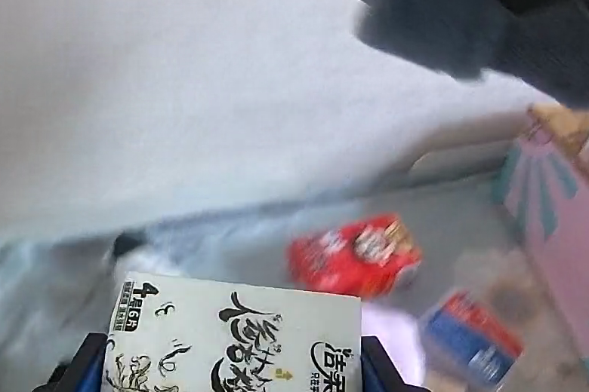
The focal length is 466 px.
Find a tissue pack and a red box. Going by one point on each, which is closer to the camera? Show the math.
Tissue pack: pixel (231, 380), depth: about 10.6 cm
Red box: pixel (355, 255), depth: about 32.4 cm
Compare the depths: 10.6 < 32.4
Closer to the camera: tissue pack
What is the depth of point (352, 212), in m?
0.38
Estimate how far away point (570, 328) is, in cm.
28.9
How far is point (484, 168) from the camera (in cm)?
38.7
